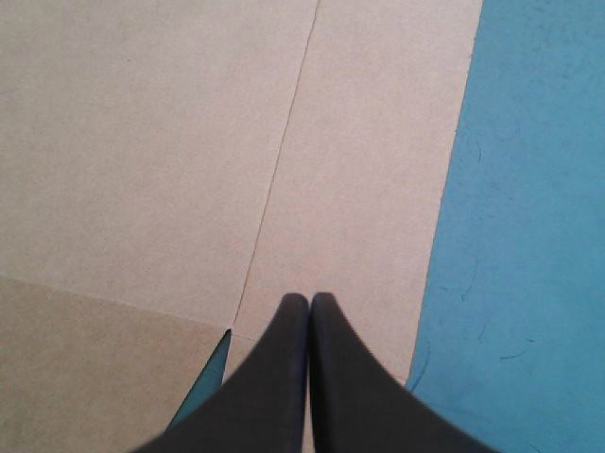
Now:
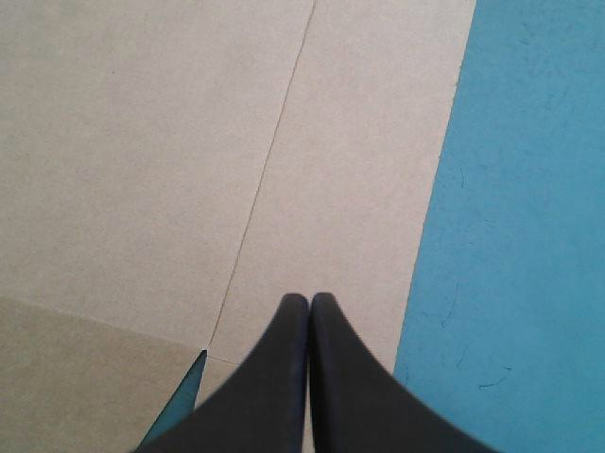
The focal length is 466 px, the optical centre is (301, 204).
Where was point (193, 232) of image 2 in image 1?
[213, 215]
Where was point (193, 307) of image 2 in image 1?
[216, 287]
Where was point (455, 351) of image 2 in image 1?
[476, 324]
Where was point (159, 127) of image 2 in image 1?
[175, 113]
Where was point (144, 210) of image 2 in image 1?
[164, 195]
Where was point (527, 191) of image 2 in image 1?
[546, 162]
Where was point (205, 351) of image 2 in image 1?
[230, 330]
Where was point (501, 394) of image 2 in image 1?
[524, 364]
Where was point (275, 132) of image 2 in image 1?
[289, 113]
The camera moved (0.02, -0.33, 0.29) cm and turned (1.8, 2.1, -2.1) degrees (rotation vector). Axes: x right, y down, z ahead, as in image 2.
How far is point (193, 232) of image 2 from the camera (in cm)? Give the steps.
Same point in image 1: (213, 215)
Lens distortion: small
With the camera's turn undone = (213, 215) rotated by (-1.8, -2.1, 2.1) degrees = (194, 226)
Disparity in y = 226 - 232 = -6 px, too small to triangulate
Estimated depth: about 26.2 cm
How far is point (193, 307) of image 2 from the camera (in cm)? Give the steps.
Same point in image 1: (216, 287)
Lens distortion: small
With the camera's turn undone = (216, 287) rotated by (-1.8, -2.1, 2.1) degrees = (194, 299)
Disparity in y = 299 - 307 = -8 px, too small to triangulate
Estimated depth: about 25.5 cm
